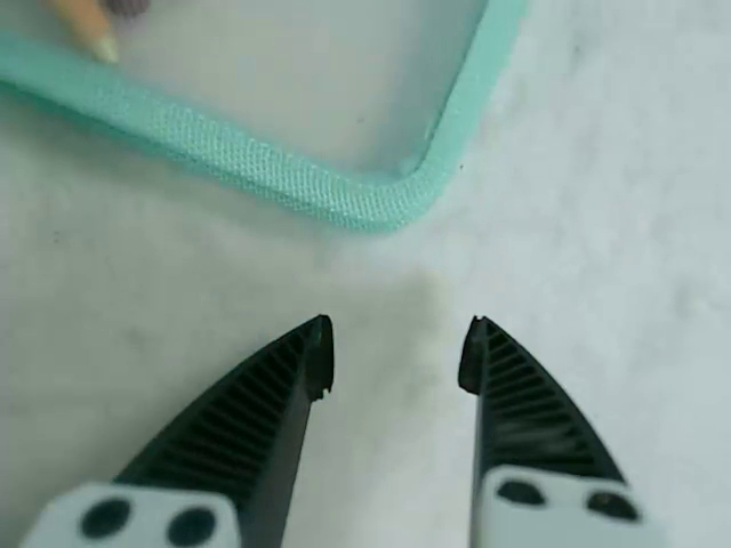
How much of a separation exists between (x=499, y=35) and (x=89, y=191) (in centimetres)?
13.6

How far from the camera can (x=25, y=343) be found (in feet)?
0.483

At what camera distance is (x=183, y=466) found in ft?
0.290

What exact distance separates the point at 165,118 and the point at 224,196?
2.7 cm

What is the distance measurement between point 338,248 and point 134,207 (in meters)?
0.063

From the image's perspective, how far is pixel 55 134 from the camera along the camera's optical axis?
154mm

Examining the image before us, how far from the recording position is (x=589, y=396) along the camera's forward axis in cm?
17.4

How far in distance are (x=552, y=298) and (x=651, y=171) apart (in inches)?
2.31

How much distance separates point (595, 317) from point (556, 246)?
2.8 cm

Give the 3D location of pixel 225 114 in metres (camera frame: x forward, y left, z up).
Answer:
(0.160, 0.047, 0.050)

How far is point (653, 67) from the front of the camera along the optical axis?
182mm

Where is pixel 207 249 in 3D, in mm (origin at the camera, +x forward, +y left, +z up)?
(157, 52, 8)

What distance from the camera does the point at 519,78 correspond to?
0.579ft

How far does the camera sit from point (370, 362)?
0.534ft

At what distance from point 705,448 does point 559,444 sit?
0.415 feet

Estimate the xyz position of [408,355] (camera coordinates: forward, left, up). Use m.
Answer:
(0.165, -0.010, -0.026)

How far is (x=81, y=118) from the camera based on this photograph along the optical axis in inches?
6.10

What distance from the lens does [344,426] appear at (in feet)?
0.525
